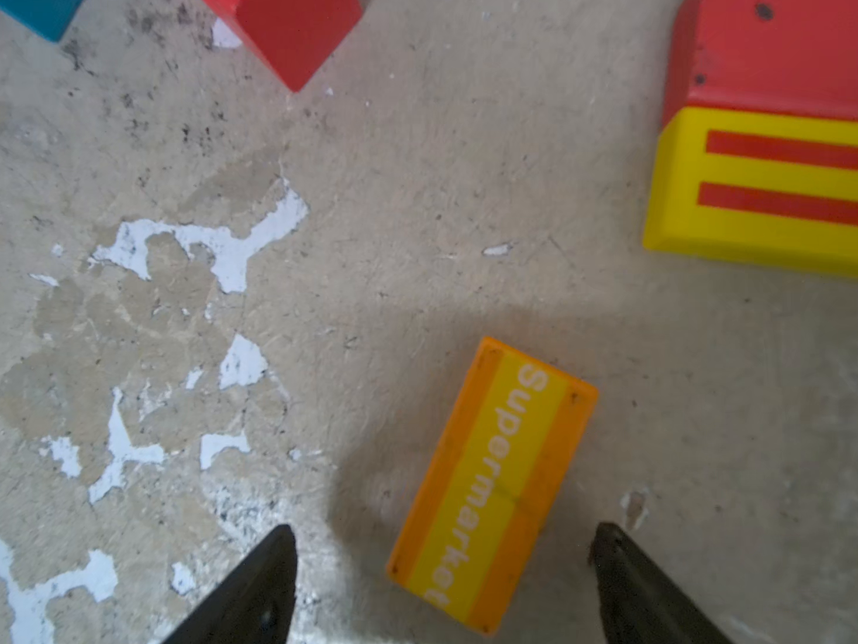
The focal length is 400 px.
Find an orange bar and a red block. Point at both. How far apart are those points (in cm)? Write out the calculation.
Orange bar: pixel (490, 485), depth ≈ 9.1 cm
Red block: pixel (837, 48), depth ≈ 8.2 cm
Difference in the image plane ≈ 11.4 cm
Depth difference = 9.1 - 8.2 = 0.9 cm
Total distance = sqrt(difference in the image plane^2 + depth difference^2) = sqrt(11.4^2 + 0.9^2) = 11.4 cm
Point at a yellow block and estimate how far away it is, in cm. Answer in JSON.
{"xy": [806, 198], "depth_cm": 8.3}
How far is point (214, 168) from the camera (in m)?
0.12
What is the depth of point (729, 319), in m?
0.10
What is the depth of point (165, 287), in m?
0.12
